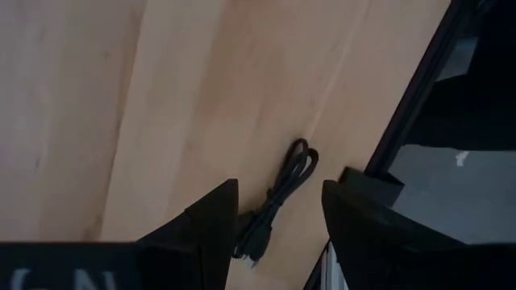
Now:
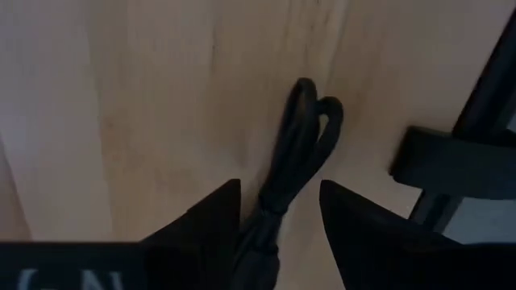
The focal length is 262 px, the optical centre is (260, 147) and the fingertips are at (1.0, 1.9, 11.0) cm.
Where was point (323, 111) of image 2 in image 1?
[309, 154]
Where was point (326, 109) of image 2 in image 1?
[311, 154]
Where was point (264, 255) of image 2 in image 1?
[268, 230]
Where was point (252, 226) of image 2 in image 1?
[264, 210]
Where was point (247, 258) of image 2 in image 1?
[259, 230]
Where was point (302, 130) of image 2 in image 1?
[298, 162]
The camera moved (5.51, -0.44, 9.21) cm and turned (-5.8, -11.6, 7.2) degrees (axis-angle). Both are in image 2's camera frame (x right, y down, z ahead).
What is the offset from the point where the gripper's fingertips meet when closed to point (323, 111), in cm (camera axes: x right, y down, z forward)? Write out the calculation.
Same point in image 1: (309, 154)
Lens distortion: small
Corrected for the turn = (309, 154) rotated by (5.8, 11.6, -7.2) degrees = (366, 117)
Parallax in x = 366 - 323 = 43 px
Pixels from centre = 366 - 260 = 106 px
Depth = (focal length * move right - pixels from centre * move ahead) / parallax = (262 * 5.51 - 106 * 9.21) / 43 = (1443.62 - 976.26) / 43 = 467.36 / 43 = 10.9 cm
Right of the camera = (x - centre x) * depth / focal length = (323 - 260) * 10.9 / 262 = 2.6 cm
Down from the camera = (y - centre y) * depth / focal length = (111 - 147) * 10.9 / 262 = -1.5 cm
Offset = (right, down, depth) - fingertips = (2.6, -1.5, 10.9) - (1.0, 1.9, 11.0) = (1.6, -3.4, -0.1) cm
Between the fingers? no
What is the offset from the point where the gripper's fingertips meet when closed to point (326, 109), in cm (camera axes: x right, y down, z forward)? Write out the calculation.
Same point in image 1: (311, 154)
Lens distortion: small
Corrected for the turn = (311, 154) rotated by (5.8, 11.6, -7.2) degrees = (368, 117)
Parallax in x = 368 - 326 = 42 px
Pixels from centre = 368 - 260 = 108 px
Depth = (focal length * move right - pixels from centre * move ahead) / parallax = (262 * 5.51 - 108 * 9.21) / 42 = (1443.62 - 994.68) / 42 = 448.94 / 42 = 10.7 cm
Right of the camera = (x - centre x) * depth / focal length = (326 - 260) * 10.7 / 262 = 2.7 cm
Down from the camera = (y - centre y) * depth / focal length = (109 - 147) * 10.7 / 262 = -1.6 cm
Offset = (right, down, depth) - fingertips = (2.7, -1.6, 10.7) - (1.0, 1.9, 11.0) = (1.7, -3.5, -0.3) cm
Between the fingers? no
